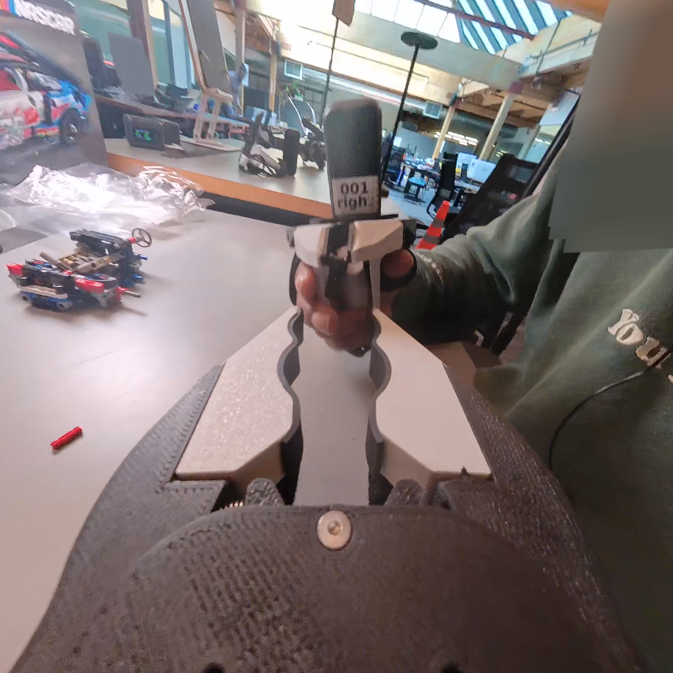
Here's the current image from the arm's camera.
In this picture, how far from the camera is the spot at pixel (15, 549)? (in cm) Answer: About 13.4 cm.
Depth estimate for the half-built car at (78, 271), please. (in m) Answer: About 0.279 m.
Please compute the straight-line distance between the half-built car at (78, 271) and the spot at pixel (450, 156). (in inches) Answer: About 146.7 in.
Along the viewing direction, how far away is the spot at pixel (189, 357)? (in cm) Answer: About 25.7 cm.
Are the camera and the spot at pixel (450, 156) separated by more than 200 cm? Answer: Yes.
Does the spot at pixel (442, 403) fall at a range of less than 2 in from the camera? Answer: No.
